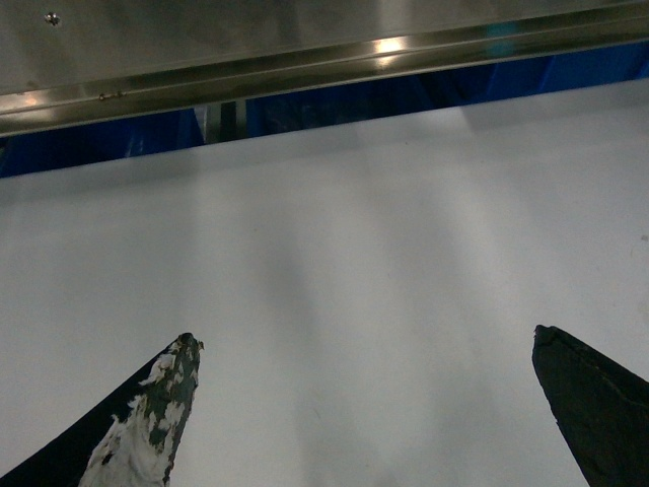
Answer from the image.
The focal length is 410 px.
I'd like to know which is nearer the camera: the surface at <421, 319> or the surface at <460, 167>.
Answer:
The surface at <421, 319>.
Which has more distance from the camera: the surface at <38, 39> or the surface at <621, 152>?
Answer:
The surface at <621, 152>.
Find the depth of the surface at <426, 376>. Write numbers in words.
Answer:
Twenty-eight centimetres.
Tell me the distance between the surface at <389, 201> and the surface at <460, 167>. Write numbers in words.
Answer:
Seven centimetres.
How far from the camera would you say the surface at <389, 201> is? Write numbers in words.
Answer:
Thirty-five centimetres.
